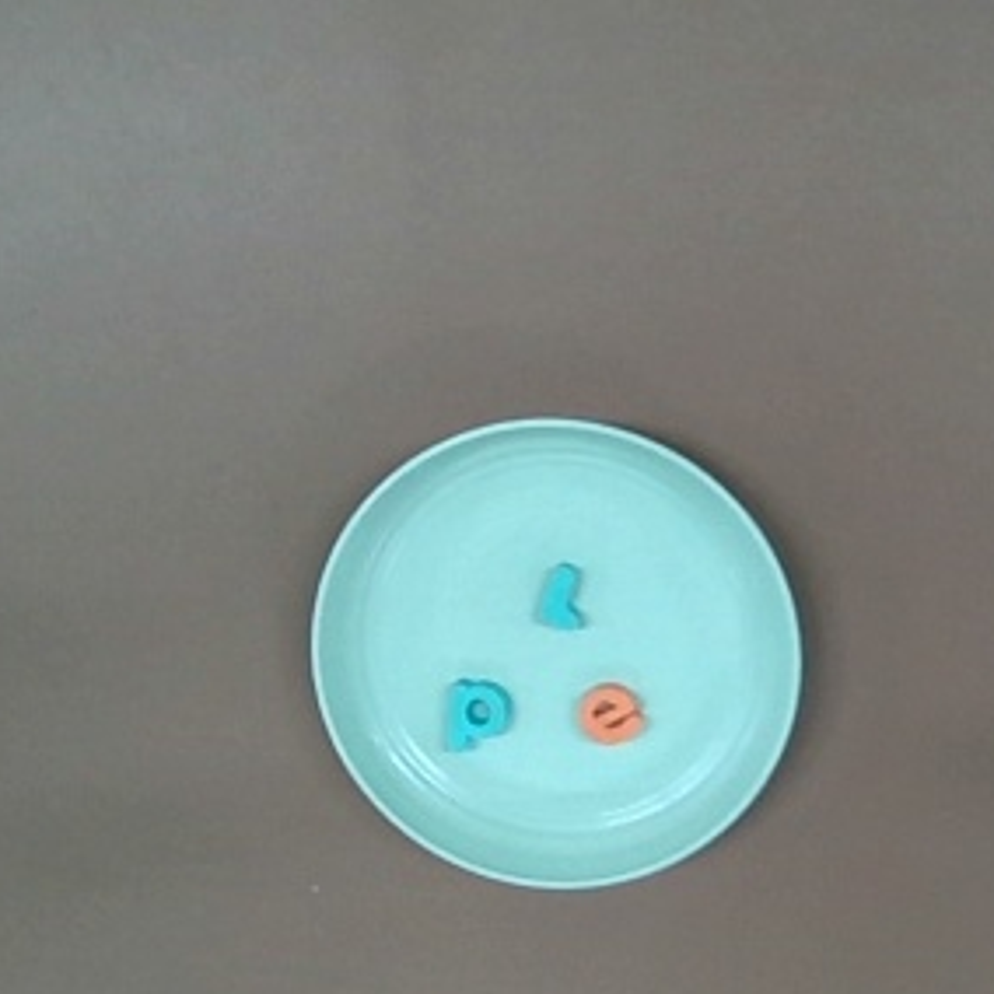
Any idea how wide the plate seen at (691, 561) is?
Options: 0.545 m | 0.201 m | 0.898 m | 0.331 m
0.201 m
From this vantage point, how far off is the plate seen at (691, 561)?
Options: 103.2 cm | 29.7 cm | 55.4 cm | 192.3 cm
55.4 cm
